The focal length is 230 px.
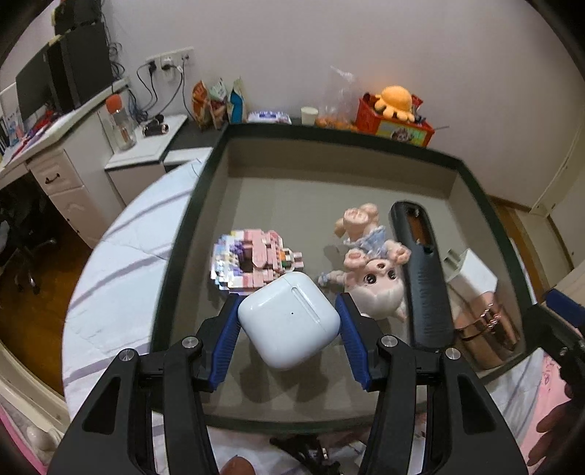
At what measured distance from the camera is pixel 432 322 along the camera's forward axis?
0.137 meters

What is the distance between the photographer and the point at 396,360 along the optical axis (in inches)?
2.49

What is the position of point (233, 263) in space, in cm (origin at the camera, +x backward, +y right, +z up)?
(-14.4, -3.5, -1.5)

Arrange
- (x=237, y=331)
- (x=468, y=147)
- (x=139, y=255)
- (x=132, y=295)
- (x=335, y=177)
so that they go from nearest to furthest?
(x=237, y=331), (x=132, y=295), (x=139, y=255), (x=335, y=177), (x=468, y=147)

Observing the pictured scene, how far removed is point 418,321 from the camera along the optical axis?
0.140 metres

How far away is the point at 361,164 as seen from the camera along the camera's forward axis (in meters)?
0.225

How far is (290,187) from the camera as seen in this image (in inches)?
8.77

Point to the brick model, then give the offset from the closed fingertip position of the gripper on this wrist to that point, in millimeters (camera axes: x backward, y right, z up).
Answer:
[252, 261], offset (-14, -22, 21)

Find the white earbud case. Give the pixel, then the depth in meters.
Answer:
[289, 322], 0.099 meters

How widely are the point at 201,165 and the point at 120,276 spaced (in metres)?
0.155

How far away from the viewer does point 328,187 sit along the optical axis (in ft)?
0.746

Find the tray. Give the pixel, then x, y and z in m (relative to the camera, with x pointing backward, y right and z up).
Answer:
[369,144], at (-0.210, 0.085, 0.100)

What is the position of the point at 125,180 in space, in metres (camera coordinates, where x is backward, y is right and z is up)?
(-0.759, -0.691, 0.257)

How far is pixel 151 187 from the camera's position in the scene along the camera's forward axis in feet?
0.732

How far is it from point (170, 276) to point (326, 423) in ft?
0.430

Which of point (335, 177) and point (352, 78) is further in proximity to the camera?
point (352, 78)

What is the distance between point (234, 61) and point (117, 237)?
37.35 inches

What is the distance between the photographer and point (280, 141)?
210mm

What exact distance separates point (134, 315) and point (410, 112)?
1.111m

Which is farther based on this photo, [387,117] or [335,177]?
[387,117]
